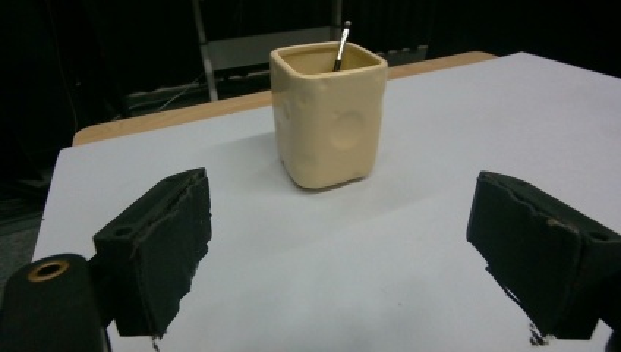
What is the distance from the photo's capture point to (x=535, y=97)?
1.530 ft

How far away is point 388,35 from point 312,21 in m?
0.724

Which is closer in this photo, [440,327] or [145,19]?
[440,327]

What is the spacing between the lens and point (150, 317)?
6.7 centimetres

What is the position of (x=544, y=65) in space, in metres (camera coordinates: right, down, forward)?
(0.426, -0.203, 0.575)

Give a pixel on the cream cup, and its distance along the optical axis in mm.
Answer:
[330,112], 247 mm

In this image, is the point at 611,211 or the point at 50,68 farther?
the point at 50,68

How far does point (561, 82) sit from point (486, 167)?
32.1cm

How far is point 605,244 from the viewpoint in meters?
0.061

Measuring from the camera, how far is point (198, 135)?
38.5 centimetres

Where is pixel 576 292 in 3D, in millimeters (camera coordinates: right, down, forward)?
(54, 24, 64)

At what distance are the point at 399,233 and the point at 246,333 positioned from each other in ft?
0.450

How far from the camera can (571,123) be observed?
402 millimetres

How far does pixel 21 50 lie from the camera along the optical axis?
1116mm

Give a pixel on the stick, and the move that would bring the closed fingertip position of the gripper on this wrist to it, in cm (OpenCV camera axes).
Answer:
(340, 44), offset (1.8, -13.0, 18.3)

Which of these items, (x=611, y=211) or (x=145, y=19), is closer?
(x=611, y=211)

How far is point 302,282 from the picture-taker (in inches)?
8.83

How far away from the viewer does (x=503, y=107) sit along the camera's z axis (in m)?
0.438

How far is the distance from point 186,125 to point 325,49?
0.209 meters
